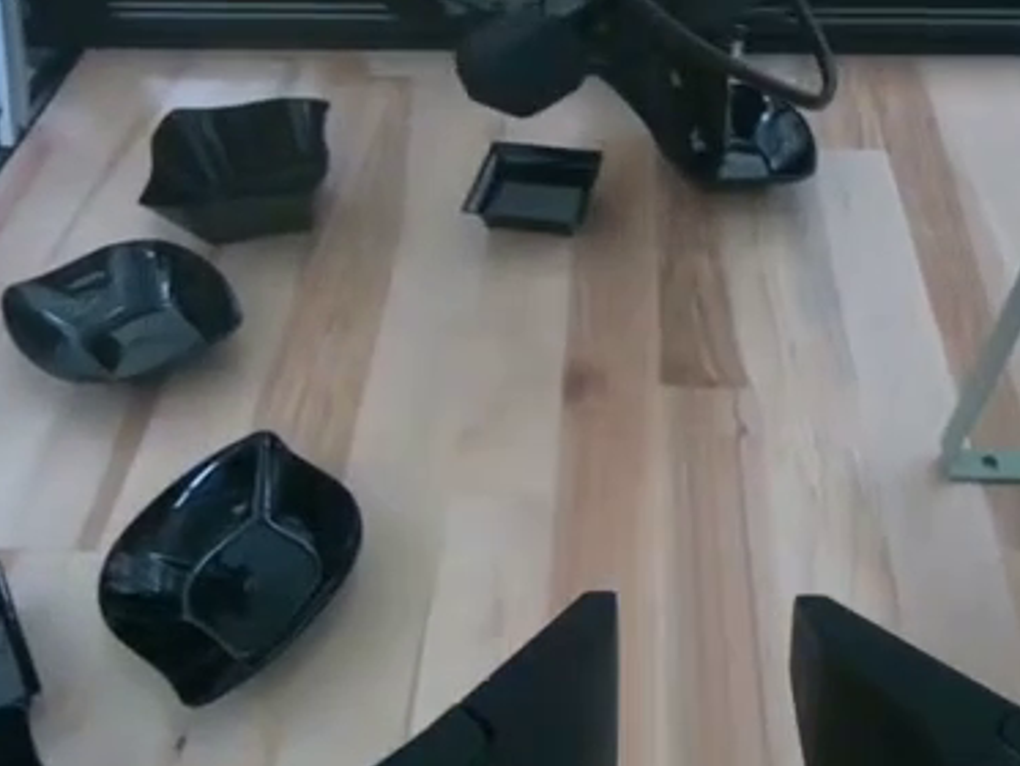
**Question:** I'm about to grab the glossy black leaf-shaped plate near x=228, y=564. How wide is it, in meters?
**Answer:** approx. 0.088 m

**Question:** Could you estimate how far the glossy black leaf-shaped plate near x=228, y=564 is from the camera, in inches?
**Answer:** approx. 13.0 in

